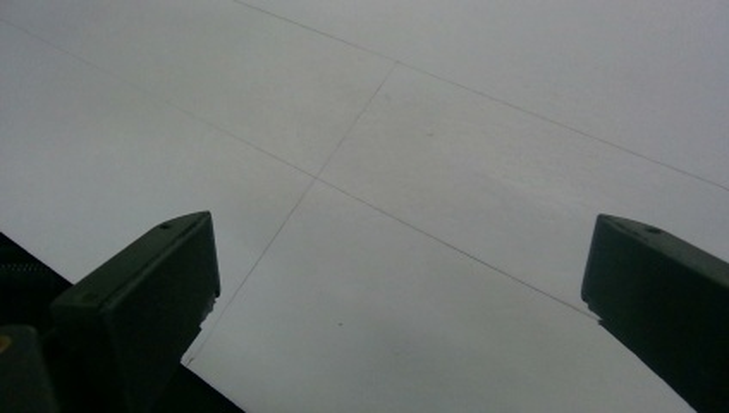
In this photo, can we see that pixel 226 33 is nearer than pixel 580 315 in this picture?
No

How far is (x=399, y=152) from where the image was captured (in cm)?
20.7

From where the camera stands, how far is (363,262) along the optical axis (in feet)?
0.602

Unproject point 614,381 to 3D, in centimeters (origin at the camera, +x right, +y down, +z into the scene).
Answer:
(10.6, 7.4, 15.6)

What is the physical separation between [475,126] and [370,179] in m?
0.067

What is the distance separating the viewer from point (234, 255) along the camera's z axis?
0.189 metres

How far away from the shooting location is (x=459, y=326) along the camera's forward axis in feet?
0.554

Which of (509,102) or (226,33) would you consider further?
(226,33)

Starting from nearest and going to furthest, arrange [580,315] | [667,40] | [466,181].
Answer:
[580,315] → [466,181] → [667,40]

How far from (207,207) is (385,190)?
0.096 m

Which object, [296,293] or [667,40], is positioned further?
[667,40]

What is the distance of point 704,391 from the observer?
0.064m

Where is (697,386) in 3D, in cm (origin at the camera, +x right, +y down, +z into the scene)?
(5.8, 3.2, 6.5)

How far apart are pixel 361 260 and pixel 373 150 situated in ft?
0.206

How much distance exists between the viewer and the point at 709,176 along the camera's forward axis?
190 mm

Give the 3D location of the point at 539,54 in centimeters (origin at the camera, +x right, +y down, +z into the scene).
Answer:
(10.8, -9.3, 22.8)

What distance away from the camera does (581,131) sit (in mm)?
205

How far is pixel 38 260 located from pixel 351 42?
0.216m

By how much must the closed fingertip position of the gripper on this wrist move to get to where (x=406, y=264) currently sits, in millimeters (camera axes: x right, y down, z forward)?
(12, 22, 69)

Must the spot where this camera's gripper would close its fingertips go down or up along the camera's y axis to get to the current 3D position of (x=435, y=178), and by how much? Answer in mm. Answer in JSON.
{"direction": "up", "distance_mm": 21}

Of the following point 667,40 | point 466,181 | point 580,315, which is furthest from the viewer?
point 667,40

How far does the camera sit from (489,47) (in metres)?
0.233

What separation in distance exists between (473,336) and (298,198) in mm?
109

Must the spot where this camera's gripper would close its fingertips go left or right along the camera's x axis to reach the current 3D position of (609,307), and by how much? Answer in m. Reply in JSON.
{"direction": "right", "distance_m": 0.047}

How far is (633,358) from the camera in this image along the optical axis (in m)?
0.159

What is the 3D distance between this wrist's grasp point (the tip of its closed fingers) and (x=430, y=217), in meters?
0.082

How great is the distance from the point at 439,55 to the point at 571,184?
0.360ft
